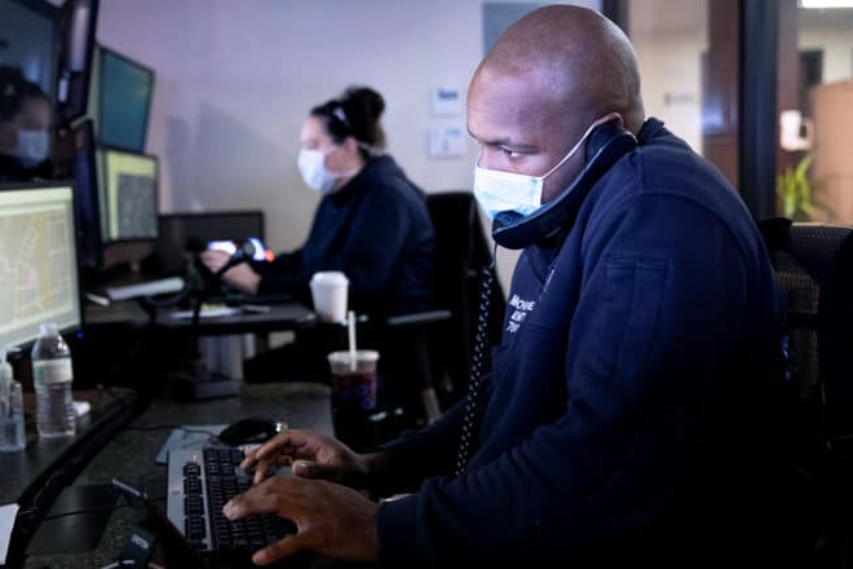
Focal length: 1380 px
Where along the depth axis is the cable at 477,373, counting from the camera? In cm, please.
About 188.7cm from the camera.
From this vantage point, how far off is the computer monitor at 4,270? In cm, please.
Approximately 212.1cm.
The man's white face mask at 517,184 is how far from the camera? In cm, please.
Somewhere near 172.5cm.
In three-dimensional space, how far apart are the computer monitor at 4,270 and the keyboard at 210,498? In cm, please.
approx 62.2cm
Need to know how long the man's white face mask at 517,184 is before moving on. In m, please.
Roughly 0.200m.
